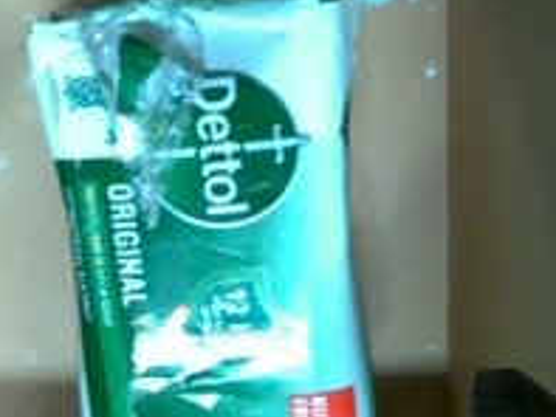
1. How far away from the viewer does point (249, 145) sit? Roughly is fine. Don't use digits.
sixteen centimetres
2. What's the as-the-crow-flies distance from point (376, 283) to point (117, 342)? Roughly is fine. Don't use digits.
six centimetres
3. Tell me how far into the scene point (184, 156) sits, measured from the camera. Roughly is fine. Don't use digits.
sixteen centimetres
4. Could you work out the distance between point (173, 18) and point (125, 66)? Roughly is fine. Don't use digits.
one centimetre
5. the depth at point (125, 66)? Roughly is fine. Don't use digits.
fifteen centimetres
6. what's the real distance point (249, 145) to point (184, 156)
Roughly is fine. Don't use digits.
one centimetre
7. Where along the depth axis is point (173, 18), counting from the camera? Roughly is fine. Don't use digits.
fifteen centimetres
